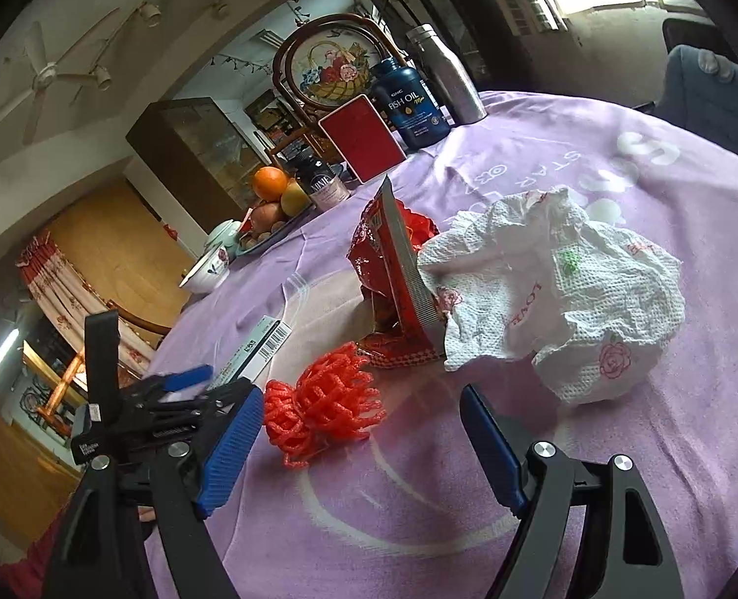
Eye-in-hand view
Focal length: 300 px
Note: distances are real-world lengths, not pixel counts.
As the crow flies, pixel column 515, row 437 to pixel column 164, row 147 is 279.4 cm.
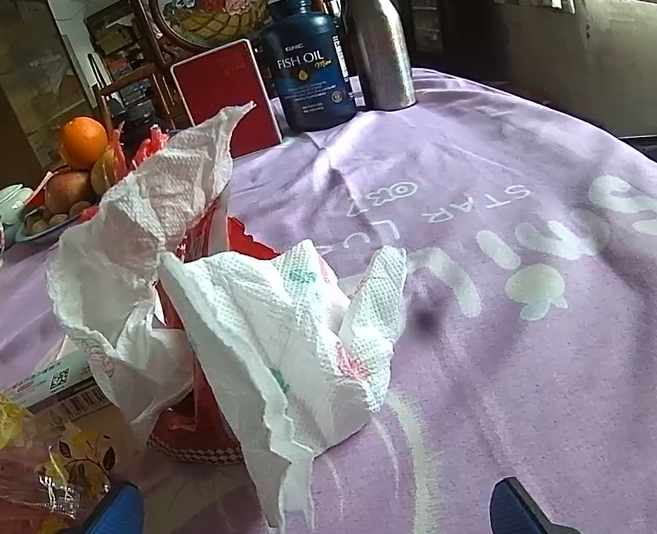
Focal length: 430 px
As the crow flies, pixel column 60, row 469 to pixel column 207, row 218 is 11.5 cm.
